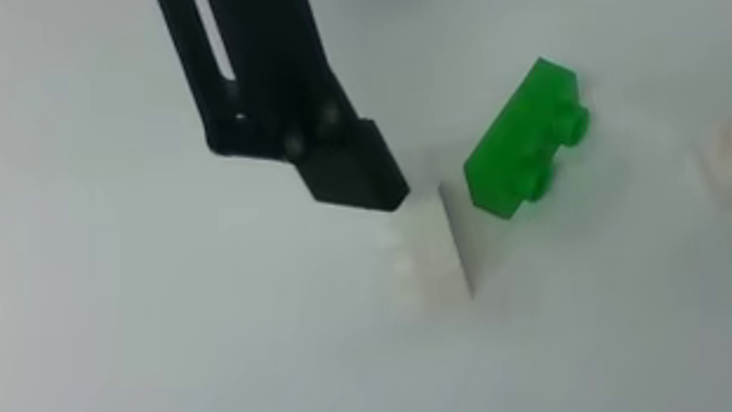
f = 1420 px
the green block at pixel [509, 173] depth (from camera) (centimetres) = 29
